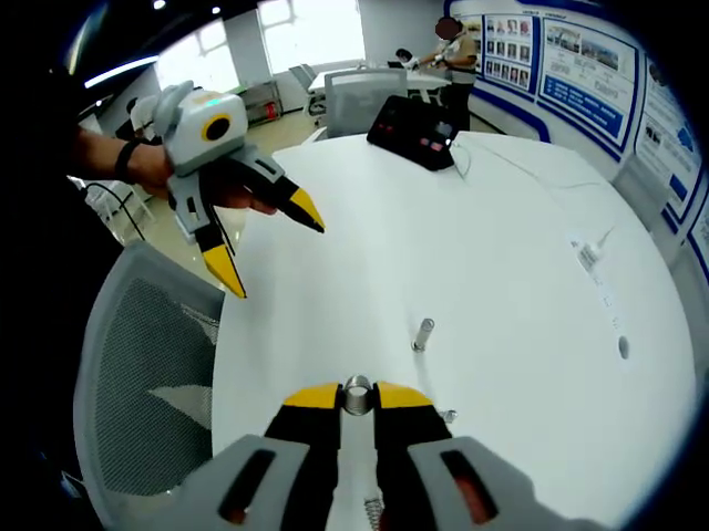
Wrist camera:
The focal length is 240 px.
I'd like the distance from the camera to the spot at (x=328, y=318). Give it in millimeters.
262
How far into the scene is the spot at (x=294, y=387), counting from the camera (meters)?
0.22
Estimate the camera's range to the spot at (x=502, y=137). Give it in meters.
0.54
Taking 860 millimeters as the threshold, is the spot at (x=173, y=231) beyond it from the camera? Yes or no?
yes
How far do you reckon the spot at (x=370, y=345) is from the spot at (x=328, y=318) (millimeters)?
58
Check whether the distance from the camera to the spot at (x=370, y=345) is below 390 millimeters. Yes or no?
yes
